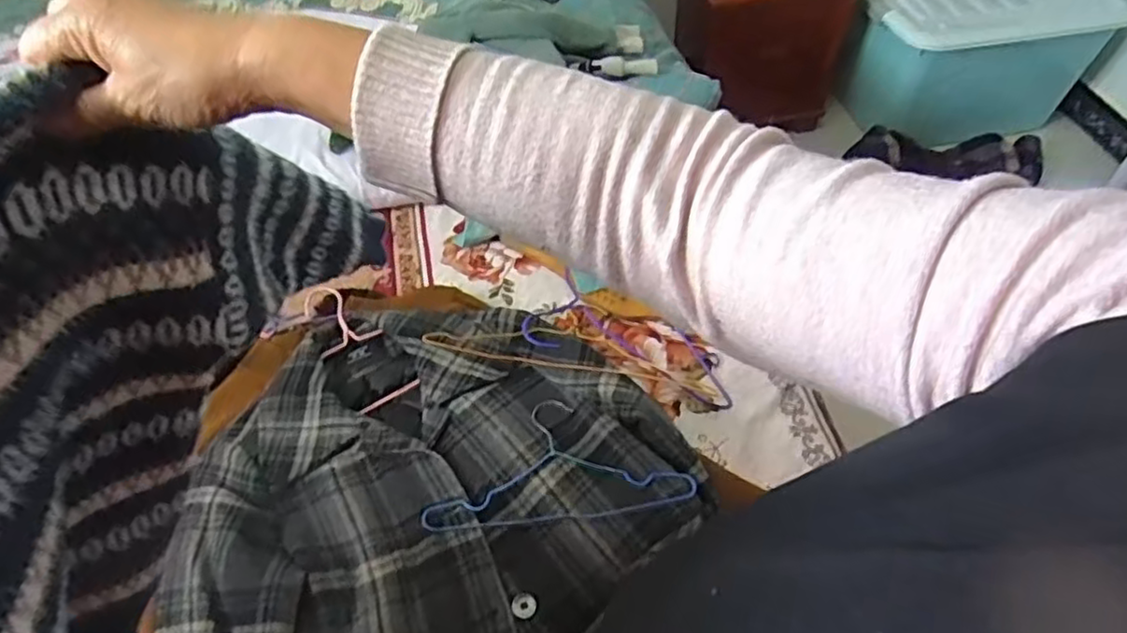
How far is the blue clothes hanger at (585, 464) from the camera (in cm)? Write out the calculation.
Edges: (420, 511), (699, 482)
True span: about 32.5 cm
Span in the image = sqrt((699 - 420)^2 + (511 - 482)^2) = 281 px
Focal length: about 670 px
Distance = focal length * true span / span in the image = 670 * 32.5 / 281 = 77.5 cm
